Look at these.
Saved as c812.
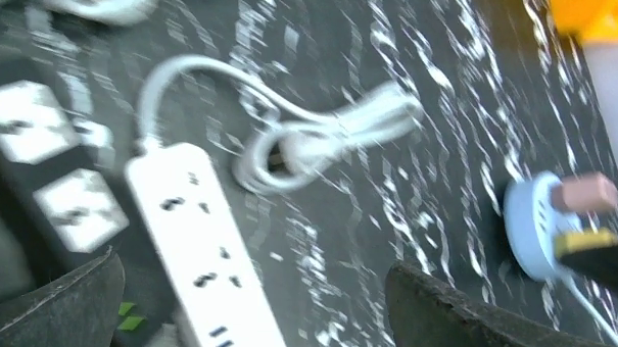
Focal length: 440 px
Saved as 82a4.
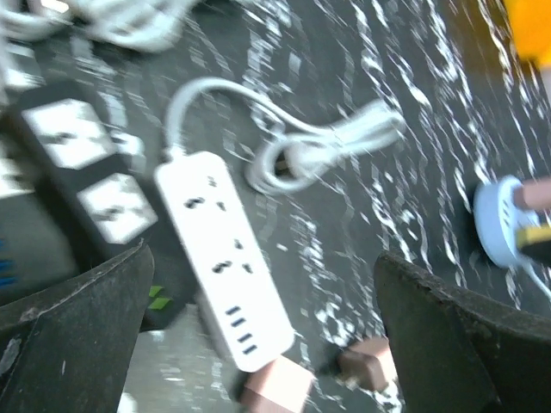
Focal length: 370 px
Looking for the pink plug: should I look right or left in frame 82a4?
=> right
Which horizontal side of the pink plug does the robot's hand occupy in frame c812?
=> left
